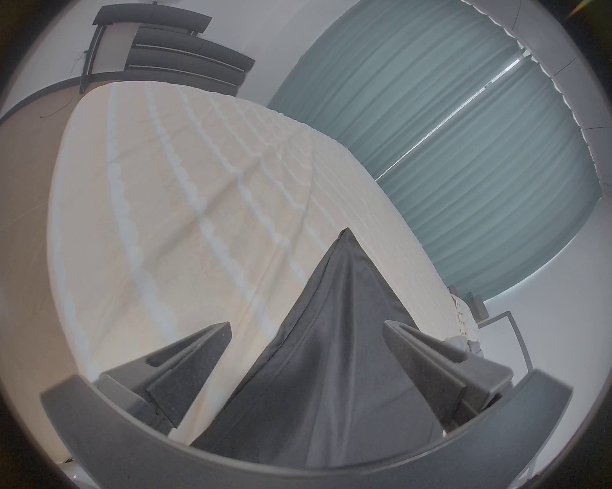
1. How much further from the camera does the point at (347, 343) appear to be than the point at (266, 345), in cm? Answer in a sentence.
Taking the point at (266, 345) as the reference, the point at (347, 343) is farther away by 5.1 centimetres.
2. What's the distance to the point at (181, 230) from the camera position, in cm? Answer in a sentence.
Along the camera's viewing axis, the point at (181, 230) is 13.5 centimetres out.
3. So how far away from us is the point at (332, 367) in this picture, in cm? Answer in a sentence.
The camera is separated from the point at (332, 367) by 15.3 centimetres.
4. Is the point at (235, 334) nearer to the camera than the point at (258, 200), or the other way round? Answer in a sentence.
Looking at the point at (258, 200) and the point at (235, 334), what sits nearer the lens is the point at (235, 334).
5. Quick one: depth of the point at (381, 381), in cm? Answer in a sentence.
The depth of the point at (381, 381) is 18.3 centimetres.
